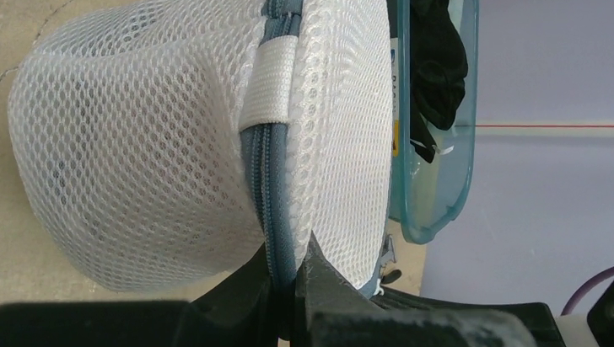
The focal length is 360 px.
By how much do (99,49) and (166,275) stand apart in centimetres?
8.8

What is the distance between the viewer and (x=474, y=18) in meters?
0.51

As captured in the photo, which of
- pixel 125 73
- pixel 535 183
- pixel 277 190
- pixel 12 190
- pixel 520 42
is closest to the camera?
pixel 277 190

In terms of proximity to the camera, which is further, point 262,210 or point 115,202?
point 115,202

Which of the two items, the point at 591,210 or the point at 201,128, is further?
the point at 591,210

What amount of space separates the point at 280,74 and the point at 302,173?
27 mm

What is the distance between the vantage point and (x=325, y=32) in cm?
10.5

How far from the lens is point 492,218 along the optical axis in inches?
25.56

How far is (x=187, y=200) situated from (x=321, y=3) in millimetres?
74

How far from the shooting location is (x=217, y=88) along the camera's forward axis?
4.18 inches

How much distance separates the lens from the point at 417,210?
1.625 ft

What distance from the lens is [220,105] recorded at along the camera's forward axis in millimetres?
106

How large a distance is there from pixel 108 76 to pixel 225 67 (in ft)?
0.15

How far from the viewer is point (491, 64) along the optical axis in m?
0.69

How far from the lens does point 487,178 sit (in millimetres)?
664

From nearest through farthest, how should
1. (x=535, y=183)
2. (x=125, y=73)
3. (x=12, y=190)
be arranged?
(x=125, y=73)
(x=12, y=190)
(x=535, y=183)

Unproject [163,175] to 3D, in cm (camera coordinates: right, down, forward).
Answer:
(-4.8, 0.1, 12.0)

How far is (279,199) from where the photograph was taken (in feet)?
0.32

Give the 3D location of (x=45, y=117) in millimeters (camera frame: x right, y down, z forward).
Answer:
(-90, -19, 125)

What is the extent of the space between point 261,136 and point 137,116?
4.8 cm

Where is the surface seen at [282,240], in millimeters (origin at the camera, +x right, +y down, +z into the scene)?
(-7, 19, 101)

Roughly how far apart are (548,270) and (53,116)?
2.275 feet

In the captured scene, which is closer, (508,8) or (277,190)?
(277,190)
